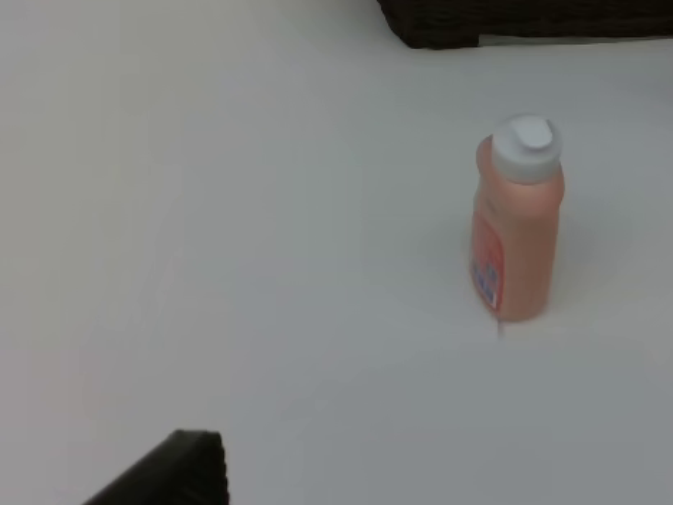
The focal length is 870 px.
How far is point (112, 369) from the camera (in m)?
0.407
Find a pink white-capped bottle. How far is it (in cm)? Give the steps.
Location: (518, 236)
Endpoints: (473, 215), (557, 221)
Span in pixels = √((557 - 473)² + (221 - 215)²) = 84 px
Physical span ≈ 3.8 cm
Depth = focal length · physical span / span in pixels = 870 · 3.8 / 84 = 39.4 cm
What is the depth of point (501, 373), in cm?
40.7
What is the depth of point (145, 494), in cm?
9.4
